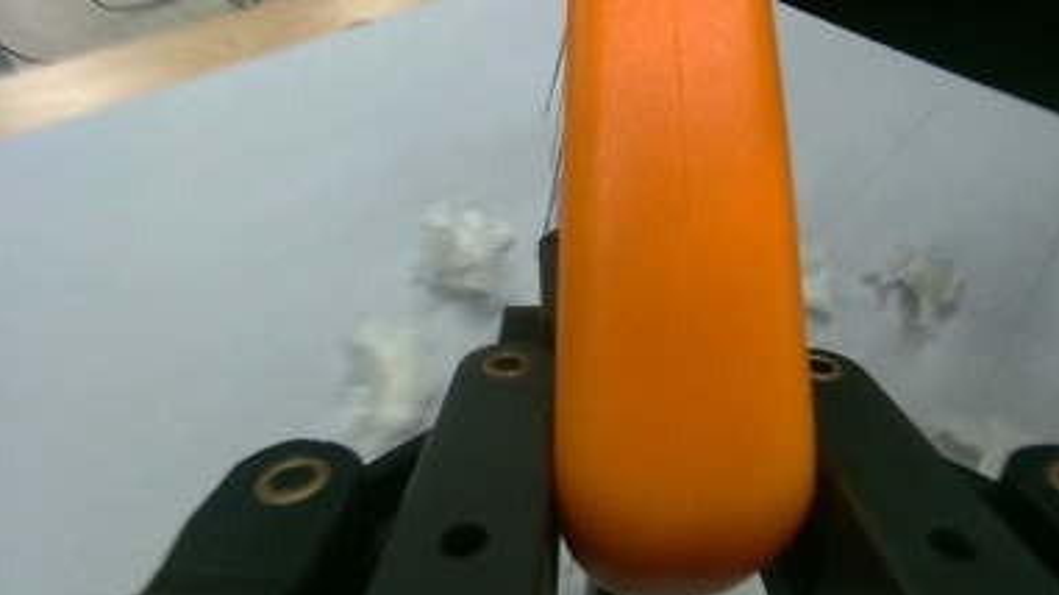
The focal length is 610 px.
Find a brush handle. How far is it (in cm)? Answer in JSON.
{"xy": [682, 418], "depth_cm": 6.6}
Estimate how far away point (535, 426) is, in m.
0.072
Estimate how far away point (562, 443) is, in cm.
6.9
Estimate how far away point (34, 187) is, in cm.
25.1
